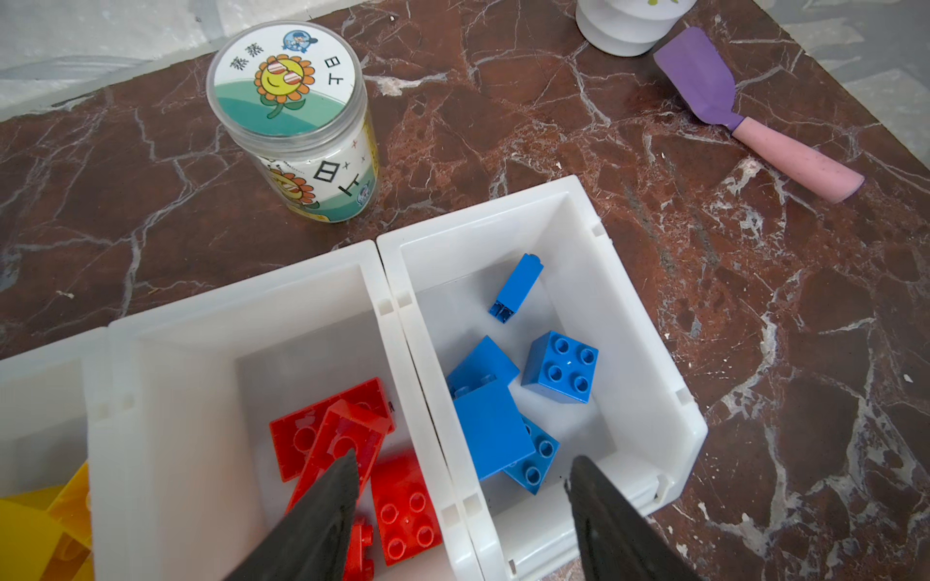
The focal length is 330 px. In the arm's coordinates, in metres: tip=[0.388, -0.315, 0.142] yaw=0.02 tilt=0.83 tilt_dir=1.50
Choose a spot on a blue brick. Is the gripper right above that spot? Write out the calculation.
Blue brick: at (499, 440)
Spot straight below the gripper: (451, 455)
Gap right in the image ≈ 0.026 m
Gap up in the image ≈ 0.003 m
Image right, in the arm's axes = (cos(yaw), sin(yaw)) = (cos(0.02), sin(0.02)) = (1.000, 0.020)
Image up, in the arm's axes = (-sin(yaw), cos(yaw)) = (-0.020, 1.000)
Move = gap right × image right + gap up × image up = 0.026 × (1.000, 0.020) + 0.003 × (-0.020, 1.000) = (0.026, 0.004) m
Goal = tip + move = (0.388, -0.315) + (0.026, 0.004) = (0.414, -0.311) m
Length of the move = √(0.026² + 0.004²) = 0.026 m
Lined up (within 0.02 m)? 0.026 ≥ 0.02, so no
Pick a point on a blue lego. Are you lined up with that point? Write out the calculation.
Blue lego: at (563, 359)
Spot straight below the gripper: (451, 455)
Gap right in the image ≈ 0.070 m
Gap up in the image ≈ 0.045 m
Image right, in the arm's axes = (cos(yaw), sin(yaw)) = (cos(0.02), sin(0.02)) = (1.000, 0.020)
Image up, in the arm's axes = (-sin(yaw), cos(yaw)) = (-0.020, 1.000)
Move = gap right × image right + gap up × image up = 0.070 × (1.000, 0.020) + 0.045 × (-0.020, 1.000) = (0.069, 0.046) m
Goal = tip + move = (0.388, -0.315) + (0.069, 0.046) = (0.457, -0.269) m
Length of the move = √(0.069² + 0.046²) = 0.083 m
Lined up (within 0.02 m)? 0.083 ≥ 0.02, so no
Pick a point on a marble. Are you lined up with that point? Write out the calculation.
Marble: at (782, 285)
Spot straight below the gripper: (451, 455)
Gap right in the image ≈ 0.285 m
Gap up in the image ≈ 0.110 m
Image right, in the arm's axes = (cos(yaw), sin(yaw)) = (cos(0.02), sin(0.02)) = (1.000, 0.020)
Image up, in the arm's axes = (-sin(yaw), cos(yaw)) = (-0.020, 1.000)
Move = gap right × image right + gap up × image up = 0.285 × (1.000, 0.020) + 0.110 × (-0.020, 1.000) = (0.283, 0.116) m
Goal = tip + move = (0.388, -0.315) + (0.283, 0.116) = (0.671, -0.199) m
Length of the move = √(0.283² + 0.116²) = 0.306 m
Lined up (within 0.02 m)? 0.306 ≥ 0.02, so no
